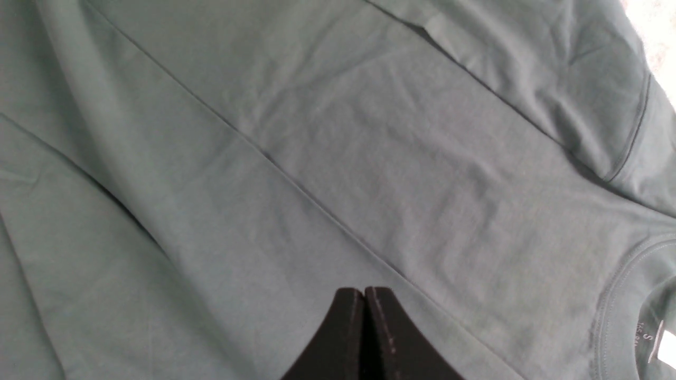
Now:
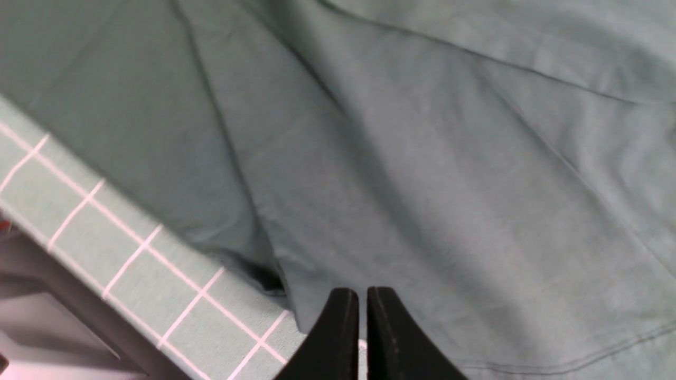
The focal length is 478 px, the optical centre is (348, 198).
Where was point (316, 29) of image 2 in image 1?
[127, 170]
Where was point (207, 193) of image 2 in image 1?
[7, 363]
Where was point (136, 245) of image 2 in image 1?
out of view
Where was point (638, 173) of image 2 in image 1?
[460, 270]
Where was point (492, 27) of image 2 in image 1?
[305, 152]
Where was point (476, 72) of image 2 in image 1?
[295, 194]
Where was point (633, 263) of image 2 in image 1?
[474, 360]
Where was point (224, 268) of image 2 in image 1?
out of view
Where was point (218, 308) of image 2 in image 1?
out of view
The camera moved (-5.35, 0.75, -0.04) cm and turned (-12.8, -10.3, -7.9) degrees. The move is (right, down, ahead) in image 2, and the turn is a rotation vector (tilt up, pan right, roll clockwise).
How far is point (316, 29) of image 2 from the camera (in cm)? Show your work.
Match in image 1: (127, 170)
Lens distortion: small
Without the rotation = (127, 170) rotated by (12.8, 10.3, 7.9) degrees = (230, 41)
Shift in x = 230 - 316 = -86 px
Pixels from centre = 230 - 348 = -118 px
Depth = (focal length · move right - pixels from centre · move ahead) / shift = (478 · (-5.35) - (-118) · (-0.04)) / (-86) = (-2557.3 - 4.72) / (-86) = -2562.02 / (-86) = 29.8 cm
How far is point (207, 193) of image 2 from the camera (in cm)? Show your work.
Match in image 1: (7, 363)
Lens distortion: small
Without the rotation = (7, 363) rotated by (12.8, 10.3, 7.9) degrees = (123, 204)
Shift in x = 123 - 207 = -84 px
Pixels from centre = 123 - 348 = -225 px
Depth = (focal length · move right - pixels from centre · move ahead) / shift = (478 · (-5.35) - (-225) · (-0.04)) / (-84) = (-2557.3 - 9) / (-84) = -2566.3 / (-84) = 30.6 cm
